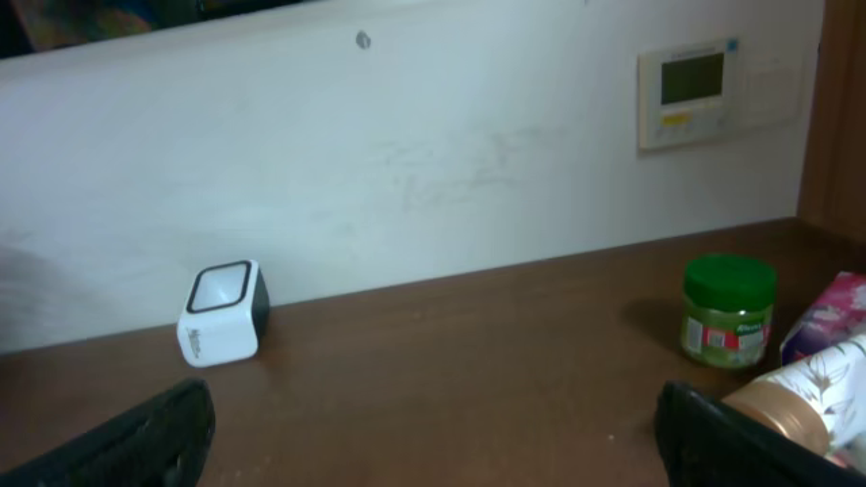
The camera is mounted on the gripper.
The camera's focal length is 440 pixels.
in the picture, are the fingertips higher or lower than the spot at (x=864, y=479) higher
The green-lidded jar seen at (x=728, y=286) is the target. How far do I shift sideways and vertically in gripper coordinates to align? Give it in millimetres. 240 millimetres right, 107 millimetres down
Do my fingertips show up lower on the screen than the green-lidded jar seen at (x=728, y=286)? yes
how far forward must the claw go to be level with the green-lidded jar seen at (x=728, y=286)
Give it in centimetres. 23.5 centimetres
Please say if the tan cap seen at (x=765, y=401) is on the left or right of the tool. right
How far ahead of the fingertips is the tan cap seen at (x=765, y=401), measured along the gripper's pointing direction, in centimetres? 11.2 centimetres
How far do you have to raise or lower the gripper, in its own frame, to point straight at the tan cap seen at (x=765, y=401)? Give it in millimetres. 109 millimetres down
